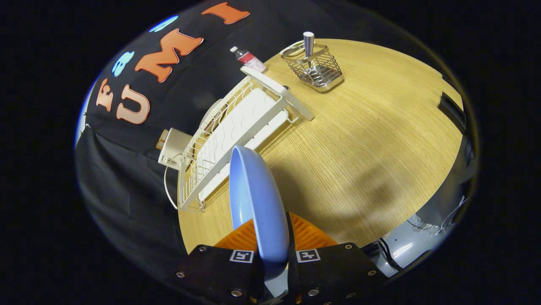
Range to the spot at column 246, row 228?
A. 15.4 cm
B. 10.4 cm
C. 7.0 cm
B
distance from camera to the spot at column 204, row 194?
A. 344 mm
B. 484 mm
A
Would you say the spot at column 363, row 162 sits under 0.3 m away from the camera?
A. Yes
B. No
A
